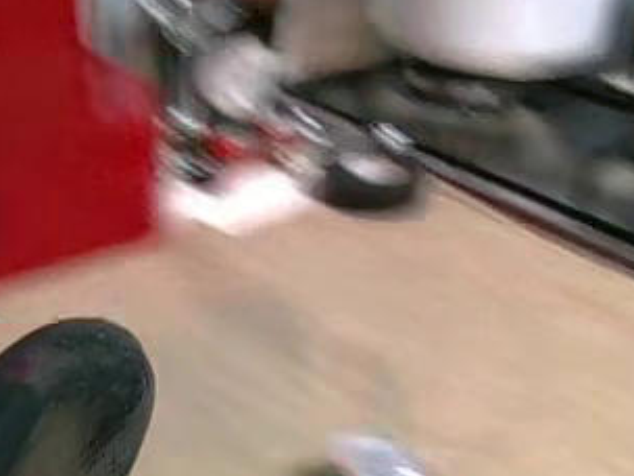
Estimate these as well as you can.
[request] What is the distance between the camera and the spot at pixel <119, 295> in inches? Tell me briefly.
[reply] It's 17.0 inches away.
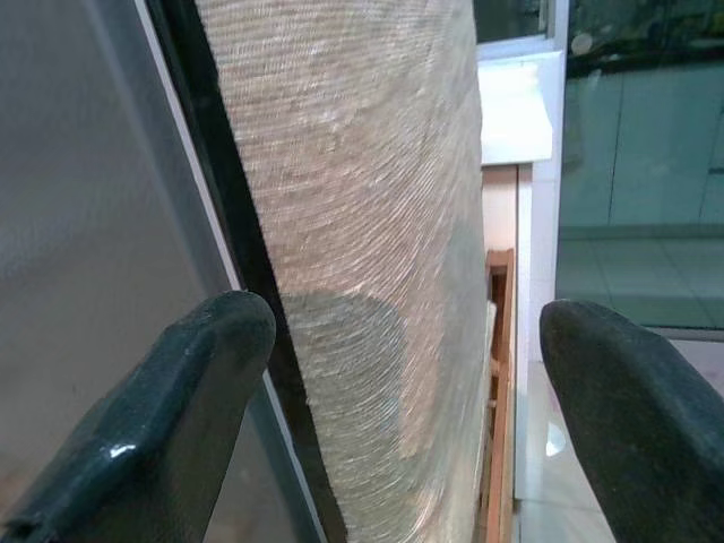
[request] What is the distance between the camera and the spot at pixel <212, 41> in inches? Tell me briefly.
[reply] It's 3.8 inches away.
